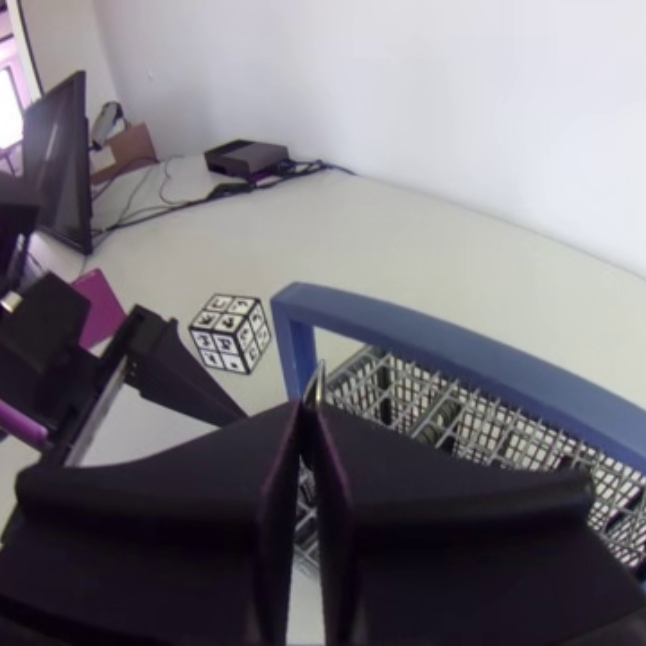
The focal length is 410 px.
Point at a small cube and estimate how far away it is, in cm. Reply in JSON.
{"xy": [230, 332], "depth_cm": 40.1}
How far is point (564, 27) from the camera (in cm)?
36.2
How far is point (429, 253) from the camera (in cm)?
55.7
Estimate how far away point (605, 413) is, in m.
0.093
